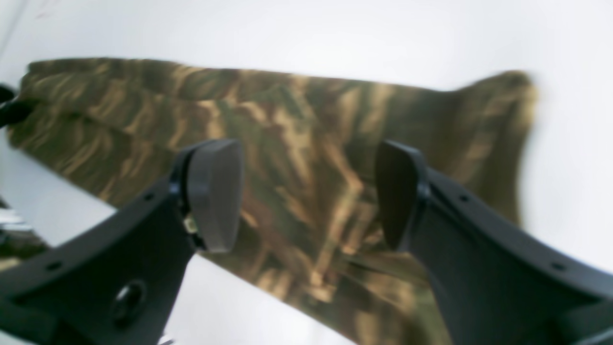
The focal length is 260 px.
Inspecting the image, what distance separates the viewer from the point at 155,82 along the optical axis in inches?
13.25

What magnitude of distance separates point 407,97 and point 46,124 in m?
0.511

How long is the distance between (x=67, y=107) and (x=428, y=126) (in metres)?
0.471

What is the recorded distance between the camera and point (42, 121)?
15.59 inches

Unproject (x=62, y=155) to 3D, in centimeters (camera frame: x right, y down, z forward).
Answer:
(-34.8, -2.5, 37.0)

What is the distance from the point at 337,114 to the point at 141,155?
0.815ft

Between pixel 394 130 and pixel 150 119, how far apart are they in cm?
28.4

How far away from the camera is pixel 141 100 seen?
33.3cm

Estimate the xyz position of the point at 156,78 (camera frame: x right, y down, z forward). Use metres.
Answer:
(-0.195, -0.121, 0.337)

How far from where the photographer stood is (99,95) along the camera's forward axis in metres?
0.355

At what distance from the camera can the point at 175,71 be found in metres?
0.332

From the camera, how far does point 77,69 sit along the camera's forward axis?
38.8 centimetres

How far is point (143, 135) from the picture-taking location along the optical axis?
1.044ft

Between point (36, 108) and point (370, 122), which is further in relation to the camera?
point (36, 108)

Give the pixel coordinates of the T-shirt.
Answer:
[297,134]

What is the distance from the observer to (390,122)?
0.235m
